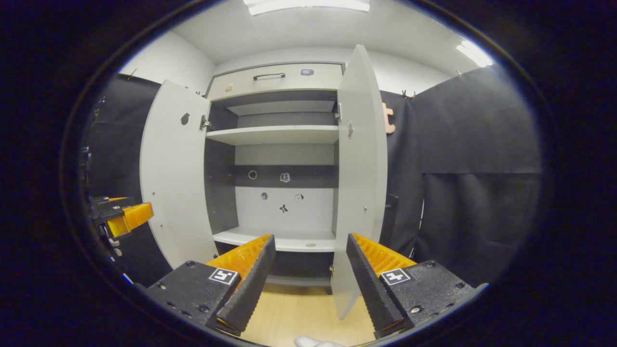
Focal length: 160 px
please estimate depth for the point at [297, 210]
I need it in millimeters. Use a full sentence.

From where the picture was taken, the point at [297, 210] is about 849 mm away.

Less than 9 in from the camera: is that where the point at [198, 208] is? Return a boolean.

False

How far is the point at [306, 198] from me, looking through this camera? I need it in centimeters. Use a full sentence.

The camera is separated from the point at [306, 198] by 83.9 cm.

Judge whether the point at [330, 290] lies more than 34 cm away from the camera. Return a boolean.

True

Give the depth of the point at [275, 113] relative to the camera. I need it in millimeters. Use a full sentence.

The range from the camera to the point at [275, 113] is 756 mm.

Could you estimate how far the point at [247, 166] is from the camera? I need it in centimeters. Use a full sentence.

Relative to the camera, the point at [247, 166] sits at a depth of 82.5 cm.

